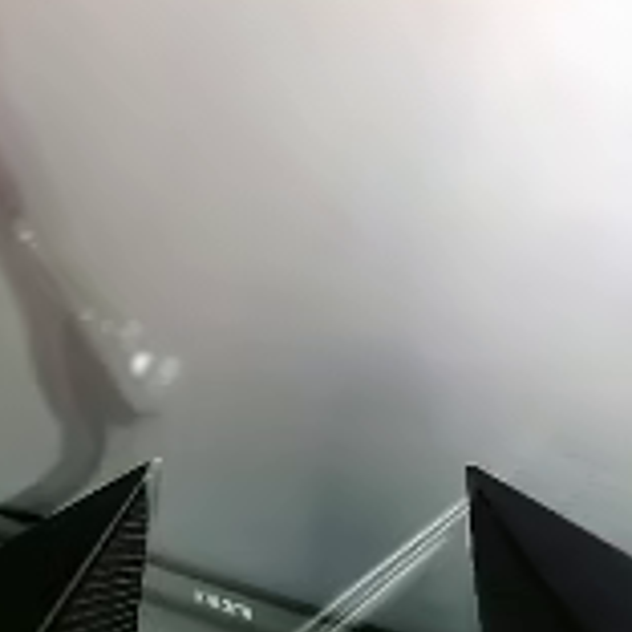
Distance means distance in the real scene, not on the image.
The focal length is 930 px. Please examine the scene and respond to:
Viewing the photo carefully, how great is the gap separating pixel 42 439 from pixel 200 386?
0.095 m

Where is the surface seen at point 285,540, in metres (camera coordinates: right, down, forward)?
(-0.012, 0.087, 0.355)

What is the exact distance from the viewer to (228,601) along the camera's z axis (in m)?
0.371

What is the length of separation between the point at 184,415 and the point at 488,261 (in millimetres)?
141

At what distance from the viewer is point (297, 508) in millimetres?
350

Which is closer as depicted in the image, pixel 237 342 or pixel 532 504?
pixel 532 504

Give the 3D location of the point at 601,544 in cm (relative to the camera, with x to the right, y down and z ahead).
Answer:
(5.1, 4.1, 16.3)

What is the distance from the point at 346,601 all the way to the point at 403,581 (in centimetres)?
2.7

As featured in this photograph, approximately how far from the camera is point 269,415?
0.351 metres

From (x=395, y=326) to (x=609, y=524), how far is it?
0.312 ft

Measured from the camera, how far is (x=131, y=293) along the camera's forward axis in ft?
1.238

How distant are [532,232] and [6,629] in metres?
0.208

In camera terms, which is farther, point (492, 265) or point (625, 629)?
point (492, 265)

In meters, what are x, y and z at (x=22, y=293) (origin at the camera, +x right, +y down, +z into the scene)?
(-0.129, -0.010, 0.408)

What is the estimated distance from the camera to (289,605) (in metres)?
0.359

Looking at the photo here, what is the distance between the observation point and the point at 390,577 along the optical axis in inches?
13.13

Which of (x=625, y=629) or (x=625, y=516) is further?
(x=625, y=516)

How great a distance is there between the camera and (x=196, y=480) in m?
0.373

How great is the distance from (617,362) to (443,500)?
0.253 feet

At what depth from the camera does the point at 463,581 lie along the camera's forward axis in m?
0.320

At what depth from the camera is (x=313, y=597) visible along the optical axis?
0.352 metres
